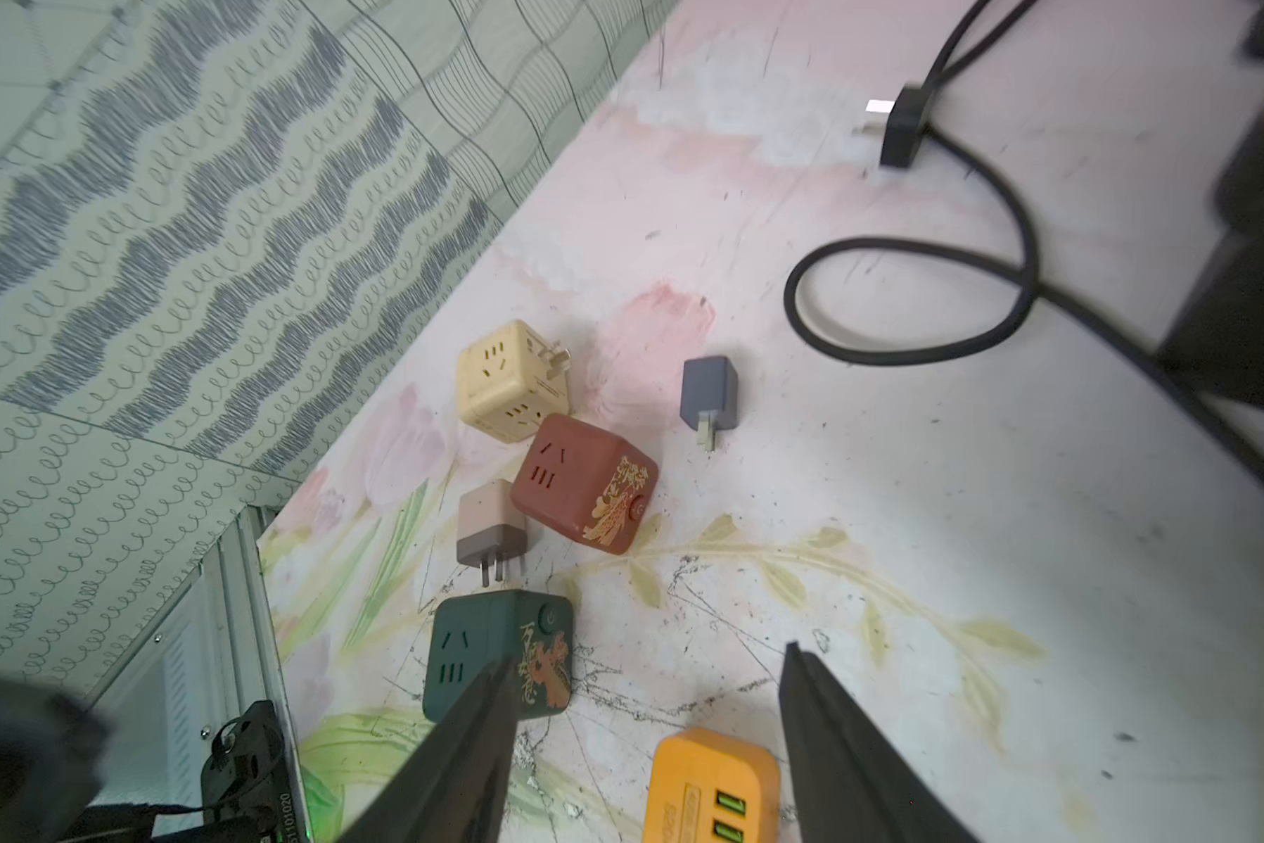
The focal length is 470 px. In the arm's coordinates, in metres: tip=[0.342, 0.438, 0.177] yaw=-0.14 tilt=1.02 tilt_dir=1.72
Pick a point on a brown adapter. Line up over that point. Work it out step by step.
Brown adapter: at (587, 478)
Going straight down, the gripper lands at: (786, 685)
Gap right in the picture ≈ -0.081 m
Gap up in the picture ≈ 0.088 m
Picture right, in the arm's axes = (cos(yaw), sin(yaw)) = (cos(-0.14), sin(-0.14)) = (0.990, -0.140)
Picture up, in the arm's axes = (-sin(yaw), cos(yaw)) = (0.140, 0.990)
Move = gap right × picture right + gap up × picture up = -0.081 × (0.990, -0.140) + 0.088 × (0.140, 0.990) = (-0.068, 0.098) m
Target = tip + move = (0.342, 0.438) + (-0.068, 0.098) = (0.274, 0.536) m
Distance to move = √((-0.068)² + 0.098²) = 0.119 m
Lined up before moving (within 0.02 m)? 0.119 ≥ 0.02, so no
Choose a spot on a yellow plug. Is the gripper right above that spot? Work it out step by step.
Yellow plug: at (512, 366)
Going straight down, the gripper lands at: (786, 685)
Gap right in the picture ≈ -0.143 m
Gap up in the picture ≈ 0.169 m
Picture right, in the arm's axes = (cos(yaw), sin(yaw)) = (cos(-0.14), sin(-0.14)) = (0.990, -0.140)
Picture up, in the arm's axes = (-sin(yaw), cos(yaw)) = (0.140, 0.990)
Move = gap right × picture right + gap up × picture up = -0.143 × (0.990, -0.140) + 0.169 × (0.140, 0.990) = (-0.118, 0.187) m
Target = tip + move = (0.342, 0.438) + (-0.118, 0.187) = (0.224, 0.625) m
Distance to move = √((-0.118)² + 0.187²) = 0.221 m
Lined up (within 0.02 m)? 0.221 ≥ 0.02, so no
